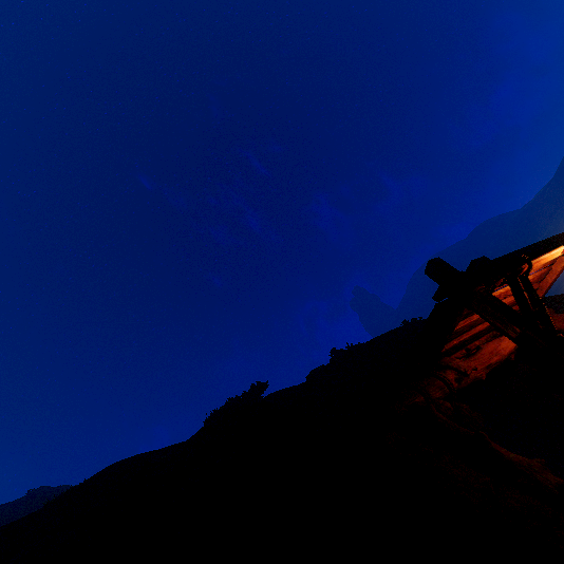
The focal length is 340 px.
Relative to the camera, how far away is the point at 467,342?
6358mm

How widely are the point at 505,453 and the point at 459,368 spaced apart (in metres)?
1.79

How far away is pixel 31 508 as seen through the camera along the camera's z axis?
2601cm

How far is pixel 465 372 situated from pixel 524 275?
6.31 ft

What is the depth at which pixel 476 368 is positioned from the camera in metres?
5.82

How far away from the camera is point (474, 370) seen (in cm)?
581

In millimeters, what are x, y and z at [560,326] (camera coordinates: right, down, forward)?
(6048, 970, 7294)

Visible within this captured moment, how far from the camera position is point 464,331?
19.3 feet

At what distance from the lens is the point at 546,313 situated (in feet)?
13.3

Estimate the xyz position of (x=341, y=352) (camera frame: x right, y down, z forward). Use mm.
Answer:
(2171, 2546, 12378)

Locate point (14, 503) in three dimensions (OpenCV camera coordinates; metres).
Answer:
(-20.61, 16.99, 26.95)

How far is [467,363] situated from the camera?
5892 millimetres

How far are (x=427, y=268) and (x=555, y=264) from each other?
427 centimetres

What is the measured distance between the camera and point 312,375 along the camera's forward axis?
10548 millimetres

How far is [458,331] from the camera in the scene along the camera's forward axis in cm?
571

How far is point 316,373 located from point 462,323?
18.4 feet
